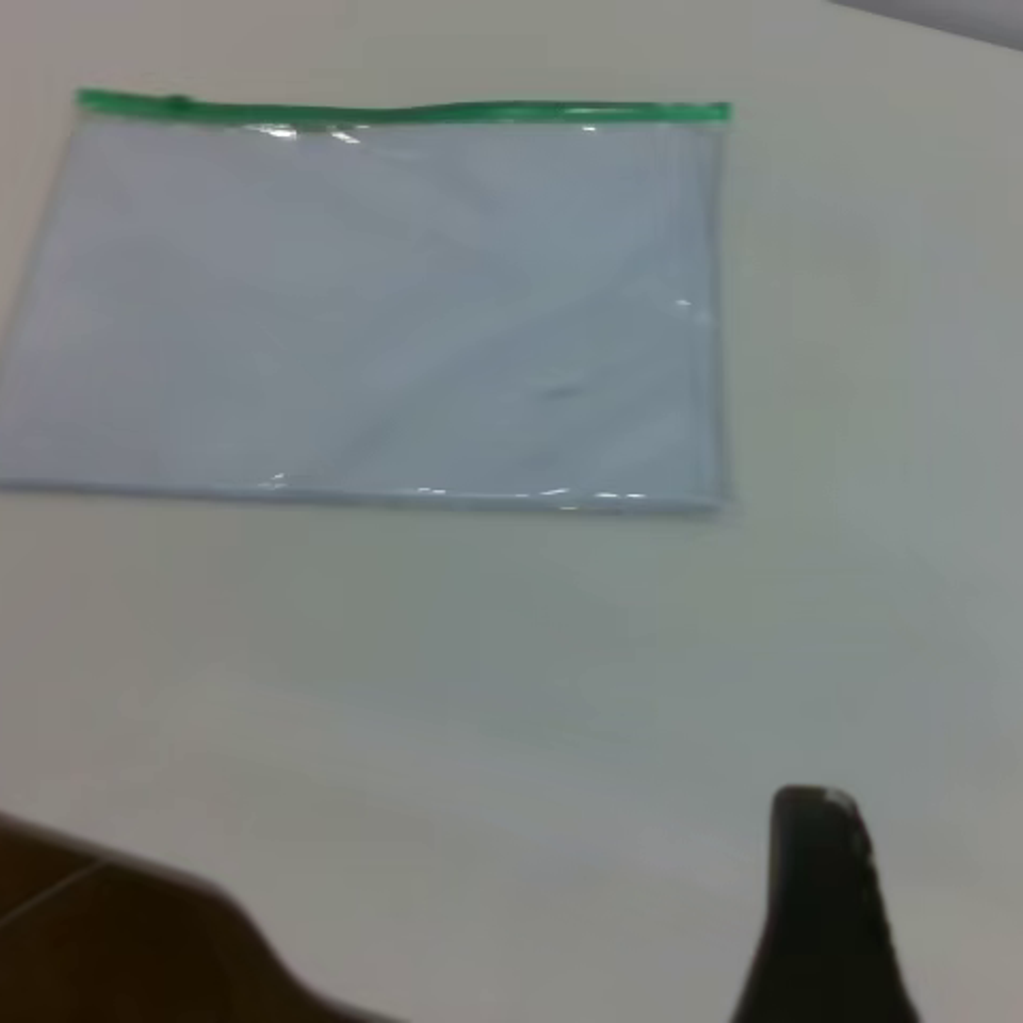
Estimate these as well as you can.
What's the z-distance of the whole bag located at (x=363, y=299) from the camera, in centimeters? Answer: Roughly 59.5 centimeters.
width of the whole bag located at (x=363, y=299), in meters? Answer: Approximately 0.312 meters.
